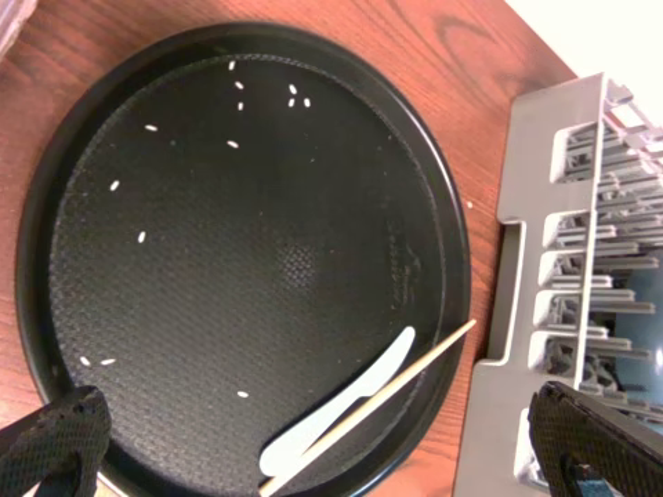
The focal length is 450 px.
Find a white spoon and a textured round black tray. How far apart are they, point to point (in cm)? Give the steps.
White spoon: at (292, 443), depth ≈ 32.5 cm
Textured round black tray: at (297, 256), depth ≈ 34.4 cm
Offset across the image ≈ 13.6 cm
Depth offset = 34.4 - 32.5 = 1.9 cm
Distance = √(offset across the image² + depth offset²) = √(13.6² + 1.9²) = 13.7 cm
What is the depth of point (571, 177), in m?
0.439
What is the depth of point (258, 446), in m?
0.315
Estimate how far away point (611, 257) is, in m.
0.553
